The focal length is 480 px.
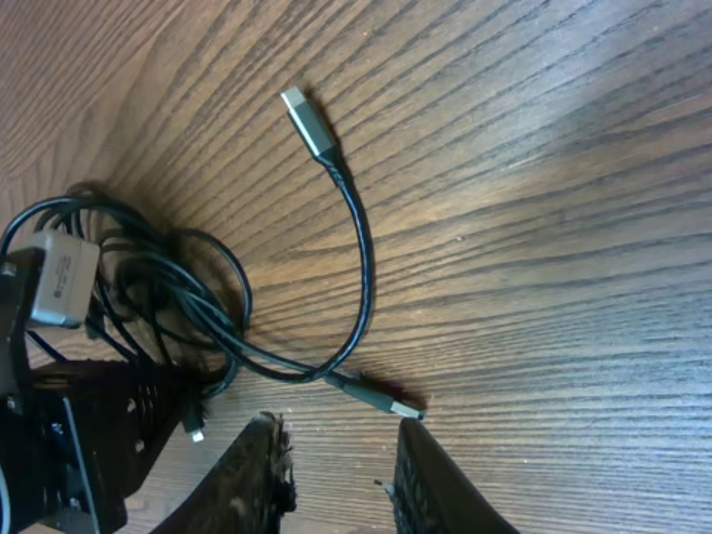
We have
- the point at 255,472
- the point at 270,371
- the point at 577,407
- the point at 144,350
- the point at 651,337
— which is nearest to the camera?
the point at 255,472

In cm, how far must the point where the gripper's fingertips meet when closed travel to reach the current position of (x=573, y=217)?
11.1

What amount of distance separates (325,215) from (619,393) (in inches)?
5.25

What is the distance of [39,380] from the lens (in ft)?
0.696

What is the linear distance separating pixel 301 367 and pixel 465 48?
16.9 cm

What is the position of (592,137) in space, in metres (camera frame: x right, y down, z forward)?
(0.073, -0.040, 0.149)

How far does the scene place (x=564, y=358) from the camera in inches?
7.04

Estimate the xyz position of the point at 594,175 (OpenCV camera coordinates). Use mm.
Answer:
(75, -29, 153)

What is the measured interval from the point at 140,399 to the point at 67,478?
50mm

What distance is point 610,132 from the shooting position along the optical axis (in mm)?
147

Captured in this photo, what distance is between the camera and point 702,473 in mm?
167

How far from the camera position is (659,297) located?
6.12 inches

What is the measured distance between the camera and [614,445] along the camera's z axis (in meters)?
0.180

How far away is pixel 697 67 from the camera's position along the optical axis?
0.131 meters

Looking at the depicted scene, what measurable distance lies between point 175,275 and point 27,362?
0.282 feet

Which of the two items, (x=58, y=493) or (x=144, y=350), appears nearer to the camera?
(x=58, y=493)

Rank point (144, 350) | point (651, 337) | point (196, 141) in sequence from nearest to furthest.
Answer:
point (651, 337) < point (196, 141) < point (144, 350)

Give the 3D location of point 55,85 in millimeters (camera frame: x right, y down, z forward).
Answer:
(-182, -110, 284)

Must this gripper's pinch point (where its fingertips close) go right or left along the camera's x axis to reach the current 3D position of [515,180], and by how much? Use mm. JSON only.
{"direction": "right", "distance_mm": 57}

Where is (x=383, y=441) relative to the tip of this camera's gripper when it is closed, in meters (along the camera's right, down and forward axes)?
(0.016, 0.053, 0.147)

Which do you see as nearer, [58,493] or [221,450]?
[58,493]

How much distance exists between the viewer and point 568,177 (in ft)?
0.515

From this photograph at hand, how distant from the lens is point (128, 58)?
0.245 metres

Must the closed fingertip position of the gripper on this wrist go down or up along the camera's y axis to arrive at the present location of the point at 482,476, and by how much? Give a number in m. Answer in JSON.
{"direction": "down", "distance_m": 0.060}

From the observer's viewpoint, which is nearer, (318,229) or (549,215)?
(549,215)

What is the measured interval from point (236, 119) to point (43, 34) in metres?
0.155

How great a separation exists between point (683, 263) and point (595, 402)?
0.198ft
